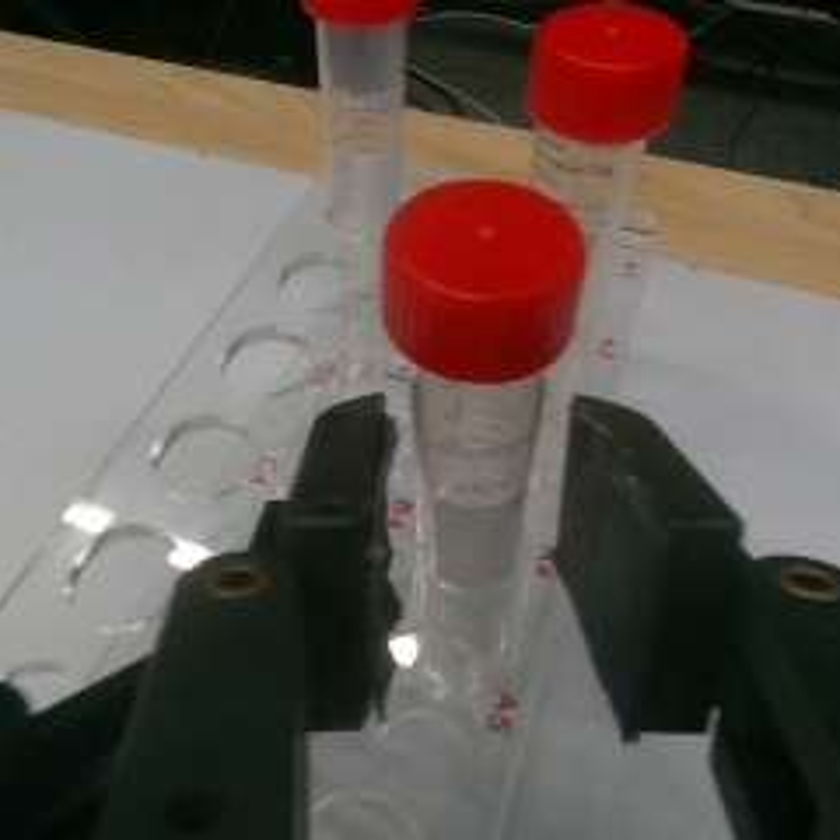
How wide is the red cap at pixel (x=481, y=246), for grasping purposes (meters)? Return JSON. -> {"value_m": 0.019}
